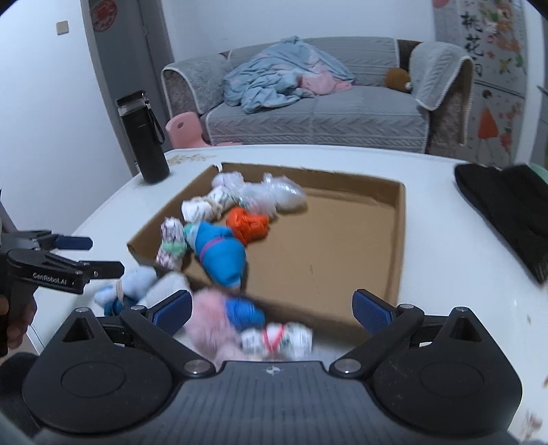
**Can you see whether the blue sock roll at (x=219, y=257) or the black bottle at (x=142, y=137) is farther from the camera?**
The black bottle.

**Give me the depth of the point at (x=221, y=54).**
1.53 metres.

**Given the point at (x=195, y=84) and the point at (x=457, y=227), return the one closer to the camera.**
The point at (x=457, y=227).

